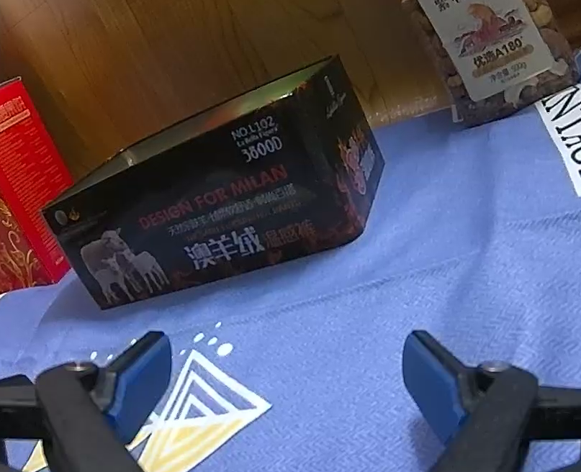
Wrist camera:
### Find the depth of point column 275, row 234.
29.4 cm

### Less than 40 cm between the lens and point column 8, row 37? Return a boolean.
False

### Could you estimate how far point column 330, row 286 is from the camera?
25.1 cm

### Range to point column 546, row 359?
14.6 cm

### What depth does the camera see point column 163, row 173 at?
29.4 cm

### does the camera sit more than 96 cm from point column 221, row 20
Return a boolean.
False

